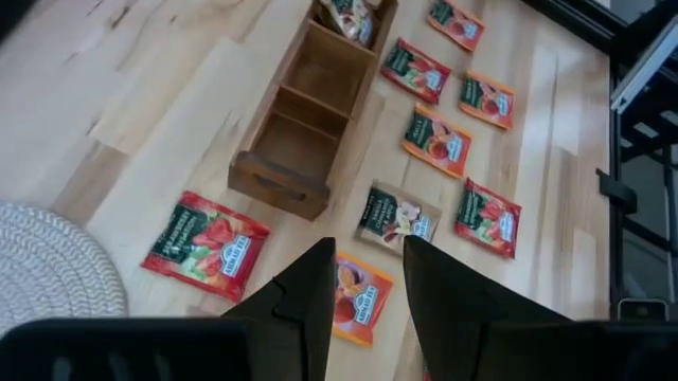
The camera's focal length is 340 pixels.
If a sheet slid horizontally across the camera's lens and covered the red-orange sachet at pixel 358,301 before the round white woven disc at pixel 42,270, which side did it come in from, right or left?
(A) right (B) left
(A)
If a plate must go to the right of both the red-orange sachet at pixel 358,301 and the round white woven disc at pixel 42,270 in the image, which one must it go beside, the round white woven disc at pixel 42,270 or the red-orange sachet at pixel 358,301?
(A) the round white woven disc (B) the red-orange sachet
(B)
